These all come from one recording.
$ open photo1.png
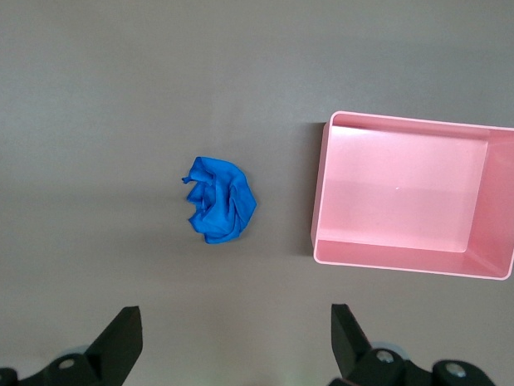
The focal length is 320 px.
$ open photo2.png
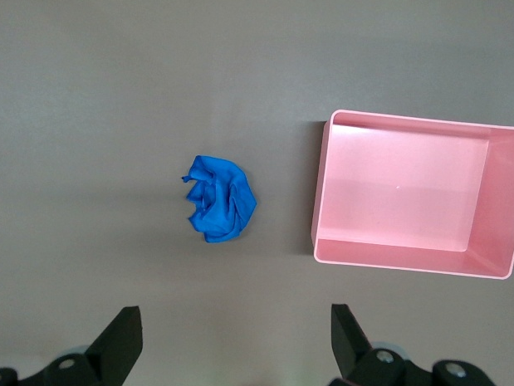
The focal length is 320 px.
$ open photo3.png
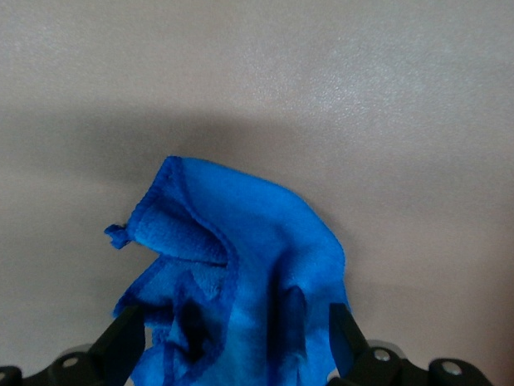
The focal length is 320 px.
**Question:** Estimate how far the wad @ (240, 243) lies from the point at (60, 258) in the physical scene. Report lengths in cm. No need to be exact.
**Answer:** 10 cm

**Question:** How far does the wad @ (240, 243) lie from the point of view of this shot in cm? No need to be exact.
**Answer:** 14 cm

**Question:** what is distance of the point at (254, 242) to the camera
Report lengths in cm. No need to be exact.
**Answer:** 15 cm

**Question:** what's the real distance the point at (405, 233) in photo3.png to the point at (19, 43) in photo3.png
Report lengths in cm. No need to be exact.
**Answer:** 21 cm

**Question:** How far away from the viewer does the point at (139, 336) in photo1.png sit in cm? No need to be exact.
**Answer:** 15 cm

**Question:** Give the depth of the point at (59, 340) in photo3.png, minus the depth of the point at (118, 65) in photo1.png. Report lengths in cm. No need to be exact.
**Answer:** -39 cm

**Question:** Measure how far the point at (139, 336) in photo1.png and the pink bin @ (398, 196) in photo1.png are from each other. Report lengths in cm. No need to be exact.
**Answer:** 56 cm

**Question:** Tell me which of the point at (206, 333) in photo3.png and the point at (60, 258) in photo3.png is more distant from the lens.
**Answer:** the point at (60, 258) in photo3.png

